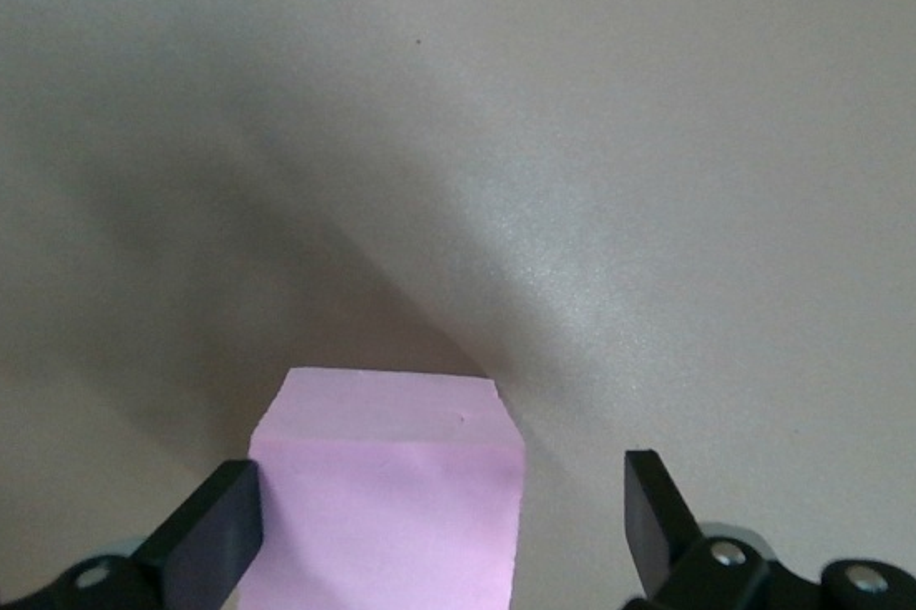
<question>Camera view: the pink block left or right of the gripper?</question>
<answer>left</answer>
